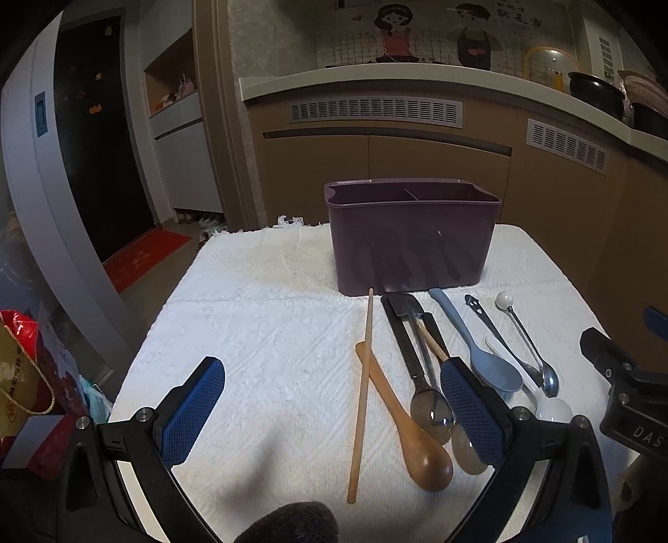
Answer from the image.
**Estimate the distance from the camera to point x=166, y=193. (in cm) Tell me briefly.**
I'd say 179.2 centimetres.

**Does point x=155, y=413 or point x=172, y=119 sit farther from the camera? Tell me briefly.**
Point x=172, y=119 is farther.

**Depth reading at point x=513, y=277, in cm? Tell me briefly.**
Close to 28.8 centimetres.

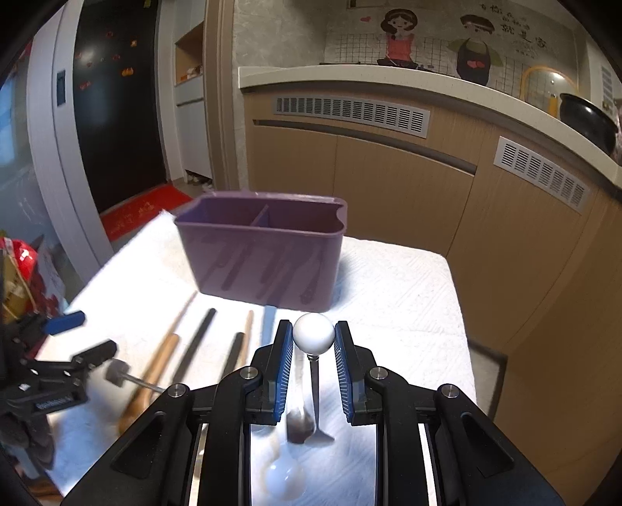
**Estimate the distance from the camera to point x=325, y=231. (in cm) Tell me briefly.**
I'd say 28.8 centimetres.

**Does point x=345, y=144 or point x=160, y=393 sit farther from the camera? Tell me briefly.**
Point x=345, y=144 is farther.

**Depth reading at point x=184, y=280, in cm? Tell me briefly.**
Close to 31.2 centimetres.

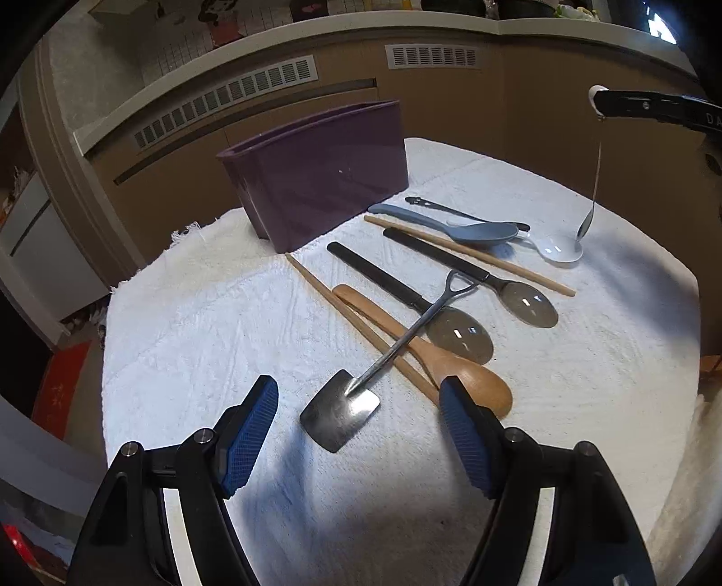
**Estimate the distance from the camera to point x=478, y=145. (in cm) Tell me briefly.**
I'd say 74.5 centimetres.

**Does point x=548, y=149 or point x=523, y=320 sit farther from the camera? Tell me briefly.**
Point x=548, y=149 is farther.

**Depth reading at point x=344, y=459, in cm? Tell me briefly.**
Close to 12.9 centimetres.

